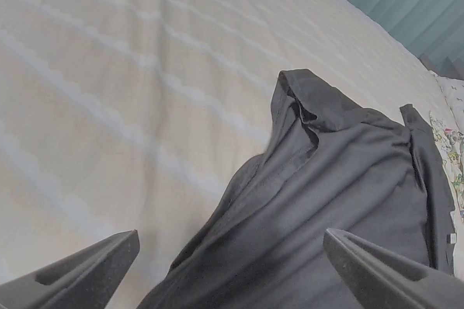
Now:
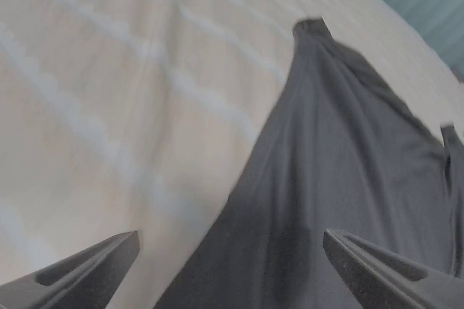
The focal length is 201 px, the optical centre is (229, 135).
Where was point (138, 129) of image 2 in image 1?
[145, 116]
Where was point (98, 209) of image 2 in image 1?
[121, 169]
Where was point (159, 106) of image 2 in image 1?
[158, 100]
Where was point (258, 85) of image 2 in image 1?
[228, 82]
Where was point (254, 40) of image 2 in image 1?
[224, 49]
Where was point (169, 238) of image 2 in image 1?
[173, 185]
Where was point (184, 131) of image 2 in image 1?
[177, 116]
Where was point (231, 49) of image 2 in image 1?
[206, 58]
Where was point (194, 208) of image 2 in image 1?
[188, 165]
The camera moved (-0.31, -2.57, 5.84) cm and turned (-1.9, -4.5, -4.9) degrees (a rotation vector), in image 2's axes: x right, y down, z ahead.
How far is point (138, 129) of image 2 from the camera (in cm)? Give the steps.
Same point in image 1: (145, 116)
Lens distortion: too large to triangulate
Estimated depth ≈ 12.1 cm
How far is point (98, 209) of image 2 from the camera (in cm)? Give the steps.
Same point in image 1: (121, 169)
Lens distortion: too large to triangulate
Estimated depth ≈ 9.6 cm
